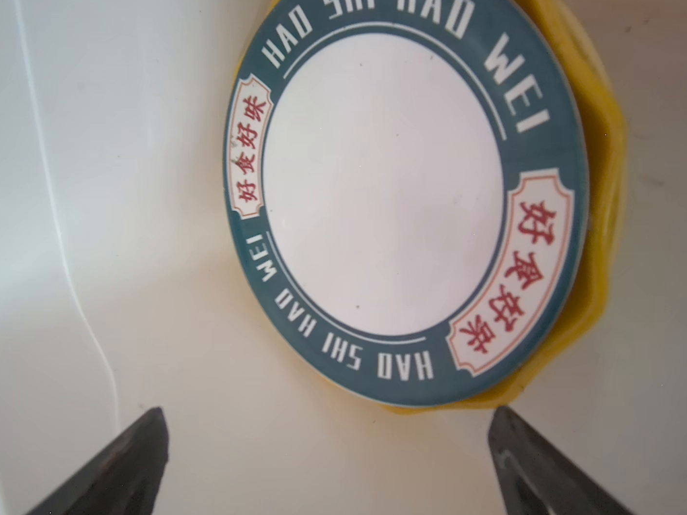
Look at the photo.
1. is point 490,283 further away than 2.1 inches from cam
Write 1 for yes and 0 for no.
1
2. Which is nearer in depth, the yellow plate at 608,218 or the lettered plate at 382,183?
the yellow plate
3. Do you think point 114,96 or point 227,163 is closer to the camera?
point 114,96
